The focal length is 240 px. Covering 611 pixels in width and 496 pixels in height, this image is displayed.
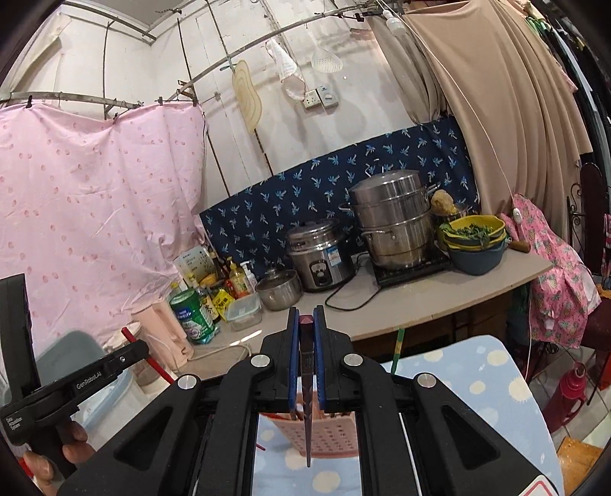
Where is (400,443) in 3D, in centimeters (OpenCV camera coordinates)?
(2.3, 4.7, 4.2)

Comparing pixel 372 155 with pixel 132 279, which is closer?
pixel 132 279

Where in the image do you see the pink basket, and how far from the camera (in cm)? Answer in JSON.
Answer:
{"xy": [325, 431], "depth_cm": 28.9}

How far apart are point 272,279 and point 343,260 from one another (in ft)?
0.953

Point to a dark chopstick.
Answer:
[306,366]

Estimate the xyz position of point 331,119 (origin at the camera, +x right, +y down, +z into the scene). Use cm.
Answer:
(12.6, -70.3, 106.6)

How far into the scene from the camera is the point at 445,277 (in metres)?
0.698

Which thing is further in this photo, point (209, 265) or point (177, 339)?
point (209, 265)

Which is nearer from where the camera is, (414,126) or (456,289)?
(456,289)

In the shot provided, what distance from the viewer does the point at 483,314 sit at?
2.155ft

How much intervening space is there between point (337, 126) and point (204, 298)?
1.053 m

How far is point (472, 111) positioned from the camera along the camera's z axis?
2.293 feet

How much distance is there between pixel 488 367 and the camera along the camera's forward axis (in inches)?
13.64

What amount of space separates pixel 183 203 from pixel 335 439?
1.151m

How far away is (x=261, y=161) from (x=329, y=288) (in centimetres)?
76.0

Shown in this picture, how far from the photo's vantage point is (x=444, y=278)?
698 mm

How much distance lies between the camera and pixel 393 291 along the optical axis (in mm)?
759

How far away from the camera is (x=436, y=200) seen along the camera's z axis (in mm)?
796

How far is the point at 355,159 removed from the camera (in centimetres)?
100.6
